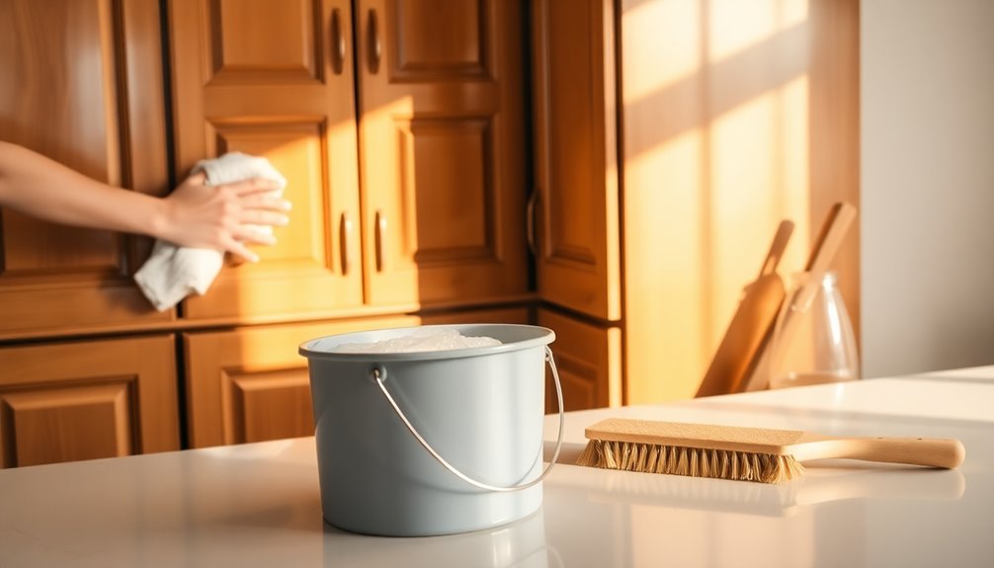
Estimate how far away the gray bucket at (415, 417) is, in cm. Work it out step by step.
Edges: (314, 430), (563, 429)
Actual size across the view ≈ 15.9 cm
Size in pixels = sqrt((563 - 314)^2 + (430 - 429)^2) = 249 px
Focal length ≈ 1010 px
Depth = focal length * actual size / size in pixels = 1010 * 15.9 / 249 = 64.5 cm
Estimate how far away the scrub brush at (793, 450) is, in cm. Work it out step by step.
Edges: (587, 442), (958, 467)
Actual size across the view ≈ 27.7 cm
Size in pixels = sqrt((958 - 587)^2 + (467 - 442)^2) = 372 px
Depth = focal length * actual size / size in pixels = 1010 * 27.7 / 372 = 75.2 cm
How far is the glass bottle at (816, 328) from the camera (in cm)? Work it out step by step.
Edges: (828, 271), (828, 383)
Actual size across the view ≈ 19.6 cm
Size in pixels = 383 - 271 = 112 px
Depth = focal length * actual size / size in pixels = 1010 * 19.6 / 112 = 176.8 cm
